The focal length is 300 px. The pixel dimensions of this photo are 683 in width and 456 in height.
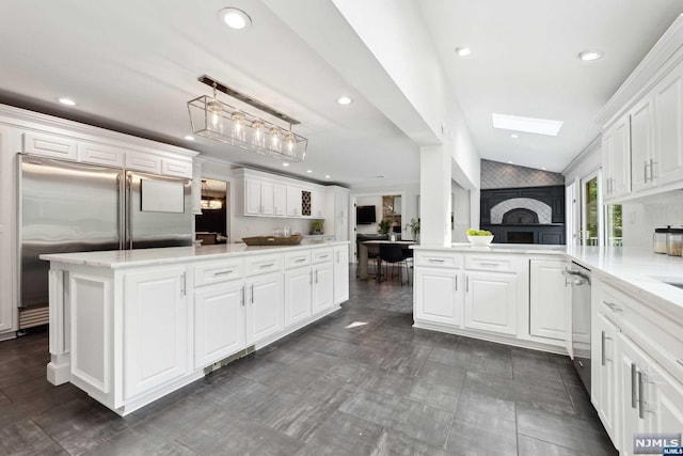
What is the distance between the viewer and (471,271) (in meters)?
2.93

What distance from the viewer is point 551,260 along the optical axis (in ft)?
8.50

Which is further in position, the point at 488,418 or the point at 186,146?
the point at 186,146

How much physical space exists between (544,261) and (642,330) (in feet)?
5.55

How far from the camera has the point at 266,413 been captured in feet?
5.75

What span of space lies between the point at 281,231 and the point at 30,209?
248 cm

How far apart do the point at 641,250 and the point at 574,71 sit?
1.67m

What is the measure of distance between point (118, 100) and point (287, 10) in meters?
2.63

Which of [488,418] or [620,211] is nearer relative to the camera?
[488,418]

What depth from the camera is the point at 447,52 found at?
2938 millimetres

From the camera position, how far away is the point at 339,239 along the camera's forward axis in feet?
28.0

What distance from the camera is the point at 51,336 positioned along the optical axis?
2.03 m

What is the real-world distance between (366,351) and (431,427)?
41.0 inches

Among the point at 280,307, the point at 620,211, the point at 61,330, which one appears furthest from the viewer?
the point at 620,211

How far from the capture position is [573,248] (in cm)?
291

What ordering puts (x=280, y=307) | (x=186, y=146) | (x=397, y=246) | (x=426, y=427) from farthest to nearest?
1. (x=397, y=246)
2. (x=186, y=146)
3. (x=280, y=307)
4. (x=426, y=427)

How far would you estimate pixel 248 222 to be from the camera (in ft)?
20.6

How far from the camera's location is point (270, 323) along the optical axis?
271cm

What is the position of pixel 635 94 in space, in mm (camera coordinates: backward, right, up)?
(-2055, 2014, 914)

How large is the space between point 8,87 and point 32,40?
3.74ft

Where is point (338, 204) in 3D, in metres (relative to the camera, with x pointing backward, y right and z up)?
(-8.49, -0.08, 0.66)

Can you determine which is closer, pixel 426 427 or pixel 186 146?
pixel 426 427

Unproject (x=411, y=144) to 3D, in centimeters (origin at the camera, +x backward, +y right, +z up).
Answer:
(-468, 109, 130)
